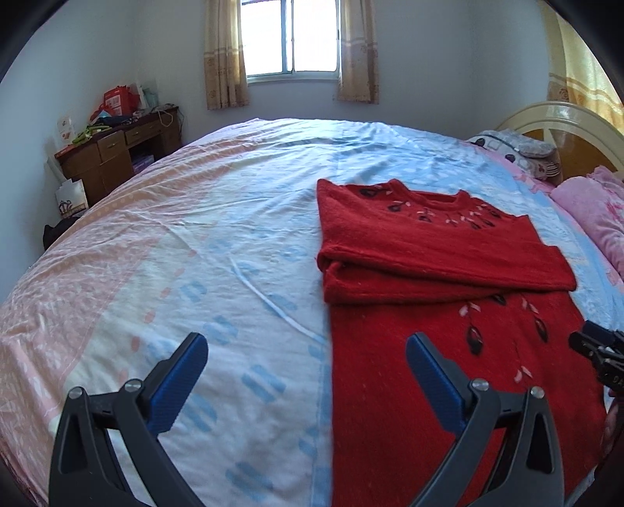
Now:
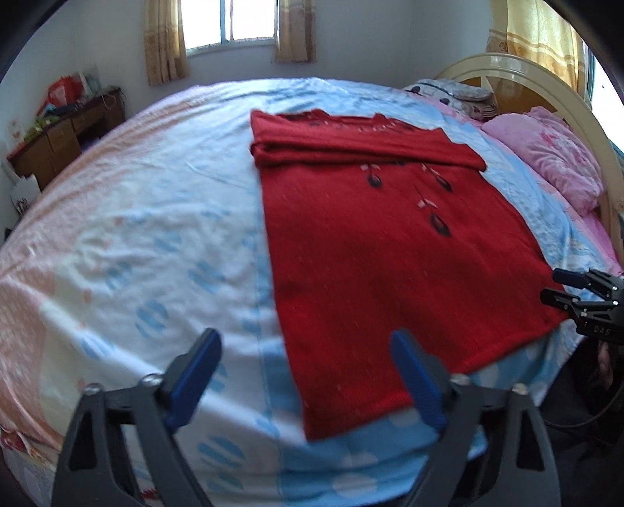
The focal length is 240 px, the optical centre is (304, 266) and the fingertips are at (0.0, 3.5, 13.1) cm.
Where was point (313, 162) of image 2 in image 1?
[403, 302]
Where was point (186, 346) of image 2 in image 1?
out of view
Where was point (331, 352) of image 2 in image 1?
out of view
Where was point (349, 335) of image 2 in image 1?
out of view
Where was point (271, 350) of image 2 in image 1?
out of view
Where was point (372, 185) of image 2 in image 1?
[472, 349]
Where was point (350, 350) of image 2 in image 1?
out of view
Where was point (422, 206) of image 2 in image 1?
[519, 379]
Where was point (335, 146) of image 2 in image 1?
[431, 270]
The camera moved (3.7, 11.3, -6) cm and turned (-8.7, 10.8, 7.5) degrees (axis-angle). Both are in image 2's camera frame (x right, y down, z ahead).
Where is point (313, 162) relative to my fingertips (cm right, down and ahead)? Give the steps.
Match in image 1: (403, 302)
Lens distortion: too large to triangulate
Estimated depth: about 26.0 cm
Right of the camera: about 1.1 cm
Down from the camera: about -12.2 cm
Offset = (right, down, depth) - fingertips = (1.1, -12.2, 26.0) - (0.0, 3.5, 13.1) = (1.1, -15.7, 12.9) cm
Between the fingers? no
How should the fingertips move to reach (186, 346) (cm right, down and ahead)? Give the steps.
Match in image 1: out of view, so can't triangulate
Estimated depth: about 13.8 cm
Right of the camera: about -7.8 cm
Down from the camera: about 5.3 cm
Offset = (right, down, depth) - fingertips = (-7.8, 5.3, 13.8) - (0.0, 3.5, 13.1) = (-7.8, 1.8, 0.7) cm
Between the fingers? no
